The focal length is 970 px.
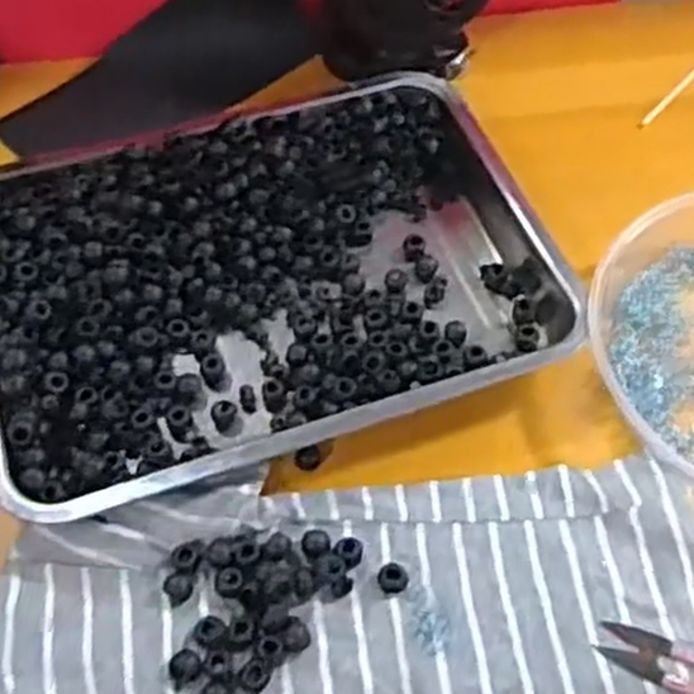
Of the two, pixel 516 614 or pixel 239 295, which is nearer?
pixel 516 614

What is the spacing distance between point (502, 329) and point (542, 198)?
0.323ft

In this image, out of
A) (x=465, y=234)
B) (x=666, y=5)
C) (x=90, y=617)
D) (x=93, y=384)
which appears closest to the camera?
(x=90, y=617)

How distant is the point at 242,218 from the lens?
61.8cm

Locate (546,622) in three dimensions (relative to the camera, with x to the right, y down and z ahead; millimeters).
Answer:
(103, 142, 499)

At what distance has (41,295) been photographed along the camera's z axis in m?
0.568

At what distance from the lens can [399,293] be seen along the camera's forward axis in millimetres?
611

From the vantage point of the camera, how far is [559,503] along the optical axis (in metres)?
0.531

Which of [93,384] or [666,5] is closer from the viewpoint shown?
[93,384]

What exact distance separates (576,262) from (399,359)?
0.126 meters

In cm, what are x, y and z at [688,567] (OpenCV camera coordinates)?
(18.0, 11.6, 50.7)

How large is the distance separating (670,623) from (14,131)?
55.5cm

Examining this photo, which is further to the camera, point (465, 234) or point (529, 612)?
point (465, 234)

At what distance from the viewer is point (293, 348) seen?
581mm

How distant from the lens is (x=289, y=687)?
0.480m

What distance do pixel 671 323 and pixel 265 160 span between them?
277 mm

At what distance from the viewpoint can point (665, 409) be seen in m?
0.554

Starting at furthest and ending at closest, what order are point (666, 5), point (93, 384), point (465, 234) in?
point (666, 5)
point (465, 234)
point (93, 384)

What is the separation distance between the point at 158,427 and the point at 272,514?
0.281 ft

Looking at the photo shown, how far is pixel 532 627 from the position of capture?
1.634ft

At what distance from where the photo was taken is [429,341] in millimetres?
585

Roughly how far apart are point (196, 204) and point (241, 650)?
274 millimetres

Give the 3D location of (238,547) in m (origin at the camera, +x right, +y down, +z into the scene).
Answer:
(-0.056, 0.105, 0.512)
